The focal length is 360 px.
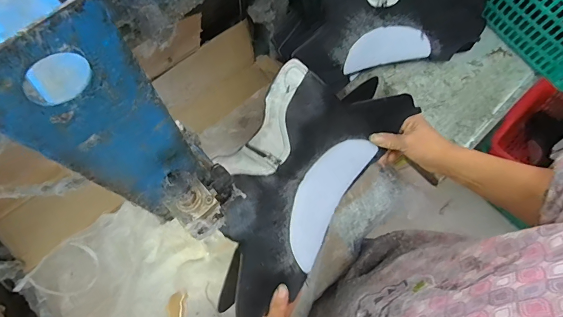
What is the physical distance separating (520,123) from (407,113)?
1124 mm

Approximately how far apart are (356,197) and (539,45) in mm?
428

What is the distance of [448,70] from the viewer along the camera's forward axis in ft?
2.310

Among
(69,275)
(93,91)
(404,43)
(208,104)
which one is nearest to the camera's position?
(93,91)

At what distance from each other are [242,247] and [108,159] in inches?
10.38

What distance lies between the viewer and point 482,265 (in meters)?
0.296

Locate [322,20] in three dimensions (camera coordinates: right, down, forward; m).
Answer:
(0.066, -0.228, 0.598)

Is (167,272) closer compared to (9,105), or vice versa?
(9,105)

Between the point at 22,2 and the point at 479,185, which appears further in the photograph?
the point at 479,185

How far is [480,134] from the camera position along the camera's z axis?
2.238 feet

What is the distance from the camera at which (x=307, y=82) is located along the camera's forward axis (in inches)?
18.56

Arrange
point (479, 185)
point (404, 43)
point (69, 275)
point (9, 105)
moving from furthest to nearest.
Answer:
point (404, 43) > point (69, 275) > point (479, 185) > point (9, 105)

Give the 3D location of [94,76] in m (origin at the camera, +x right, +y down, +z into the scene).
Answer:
(-0.077, -0.033, 0.143)

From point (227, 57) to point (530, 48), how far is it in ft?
1.886

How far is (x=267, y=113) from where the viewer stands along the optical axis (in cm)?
46.5

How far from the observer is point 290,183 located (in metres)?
0.489

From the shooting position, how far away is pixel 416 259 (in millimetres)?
404

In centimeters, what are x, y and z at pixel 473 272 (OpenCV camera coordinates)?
(15.6, 9.3, 29.6)

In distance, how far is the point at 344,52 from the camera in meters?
0.618

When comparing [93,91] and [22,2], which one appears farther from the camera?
[22,2]

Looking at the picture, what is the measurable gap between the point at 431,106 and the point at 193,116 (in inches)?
18.58

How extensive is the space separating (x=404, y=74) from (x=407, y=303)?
0.495 m

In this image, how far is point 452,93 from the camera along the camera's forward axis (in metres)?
0.694
